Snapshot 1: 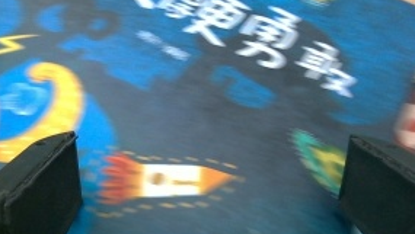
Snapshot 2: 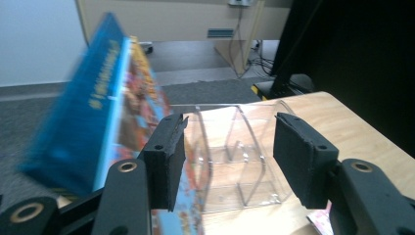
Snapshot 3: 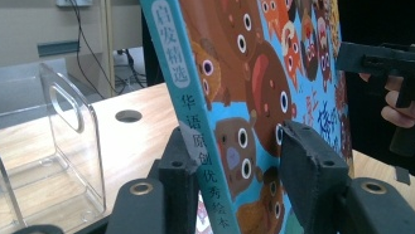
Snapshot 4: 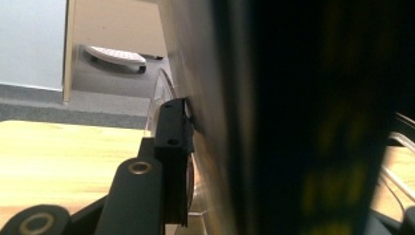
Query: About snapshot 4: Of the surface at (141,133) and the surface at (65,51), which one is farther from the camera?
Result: surface at (65,51)
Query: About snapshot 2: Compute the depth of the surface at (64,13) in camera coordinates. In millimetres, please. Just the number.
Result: 1114
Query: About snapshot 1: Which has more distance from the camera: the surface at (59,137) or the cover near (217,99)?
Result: cover near (217,99)
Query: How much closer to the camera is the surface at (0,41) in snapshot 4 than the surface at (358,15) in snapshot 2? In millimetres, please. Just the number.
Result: 171
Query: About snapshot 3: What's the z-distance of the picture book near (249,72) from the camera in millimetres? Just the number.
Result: 90
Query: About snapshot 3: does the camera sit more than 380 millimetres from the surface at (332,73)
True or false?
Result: false
